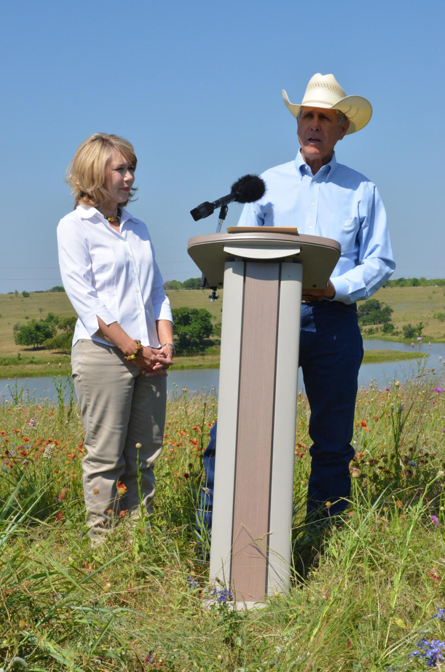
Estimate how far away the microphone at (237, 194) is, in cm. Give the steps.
Edge pixels: (190, 211), (265, 186)
Physical span across the view ≈ 38.9 cm
Span in the image = sqrt((265 - 190)^2 + (211 - 186)^2) = 79 px
Focal length ≈ 580 px
Distance from the camera = focal length * physical span / span in the image = 580 * 38.9 / 79 = 285.6 cm
